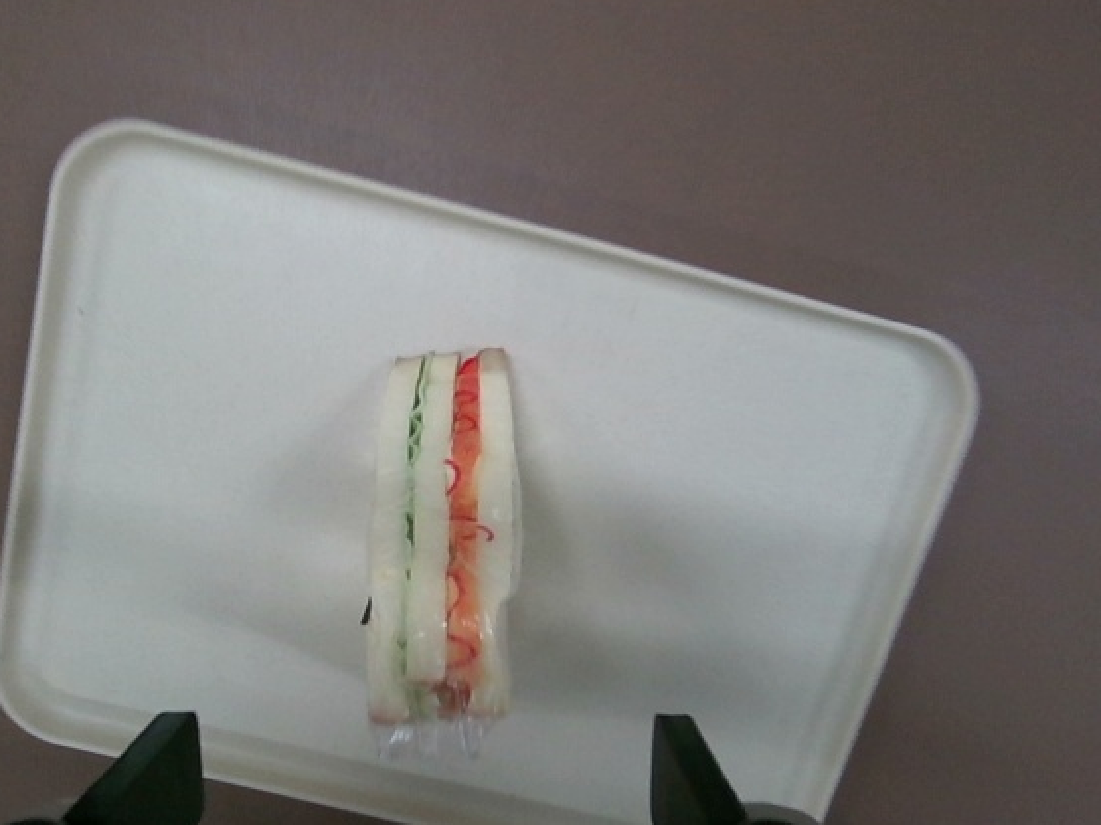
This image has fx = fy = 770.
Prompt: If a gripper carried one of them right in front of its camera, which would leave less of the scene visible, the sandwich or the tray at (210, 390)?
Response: the tray

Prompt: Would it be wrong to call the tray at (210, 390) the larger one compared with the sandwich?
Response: no

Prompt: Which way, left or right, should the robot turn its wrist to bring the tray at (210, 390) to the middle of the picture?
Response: left

